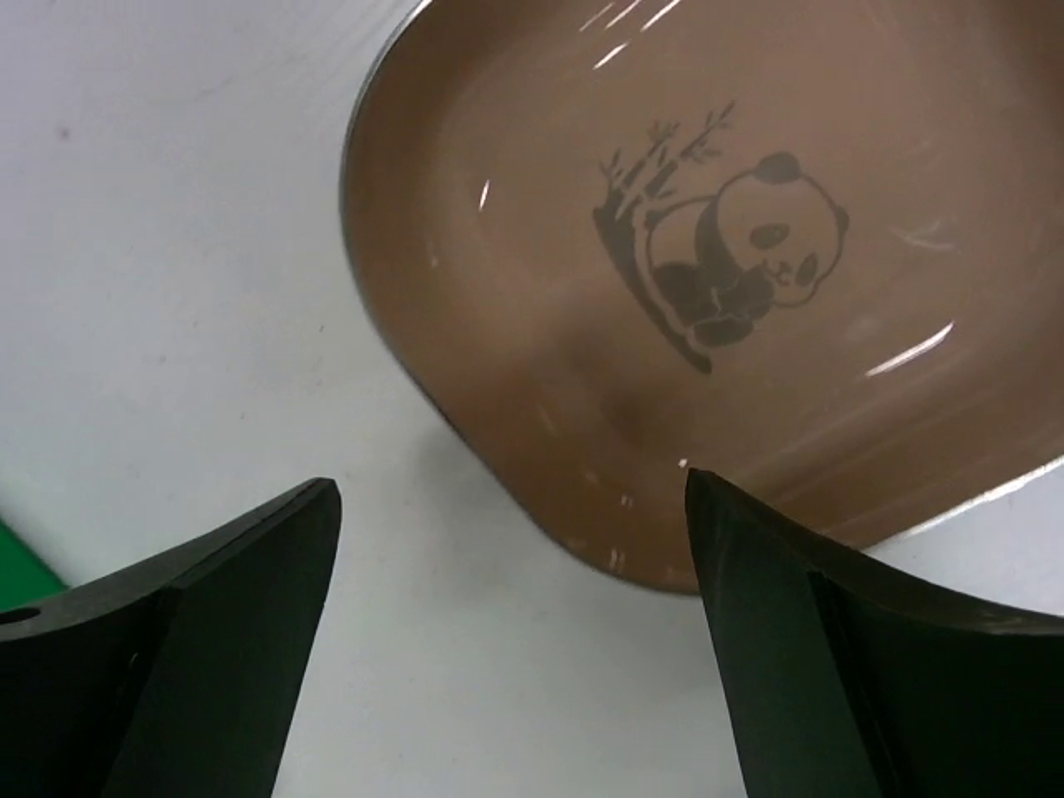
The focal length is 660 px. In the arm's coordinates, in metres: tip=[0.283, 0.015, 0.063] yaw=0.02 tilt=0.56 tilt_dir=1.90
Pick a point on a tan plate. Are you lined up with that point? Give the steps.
Tan plate: at (743, 240)
Going straight down, the gripper lands at: (519, 474)
Offset right in the image ~ 0.050 m
Offset up in the image ~ 0.052 m
Image right, in the arm's axes = (cos(yaw), sin(yaw)) = (cos(0.02), sin(0.02)) = (1.000, 0.020)
Image up, in the arm's axes = (-sin(yaw), cos(yaw)) = (-0.020, 1.000)
Move = offset right * image right + offset up * image up = 0.050 * (1.000, 0.020) + 0.052 * (-0.020, 1.000) = (0.049, 0.053) m
New position = tip + move = (0.283, 0.015) + (0.049, 0.053) = (0.332, 0.068) m
Length of the move = sqrt(0.049**2 + 0.053**2) = 0.072 m
Lined up (within 0.02 m)? 0.072 >= 0.02, so no
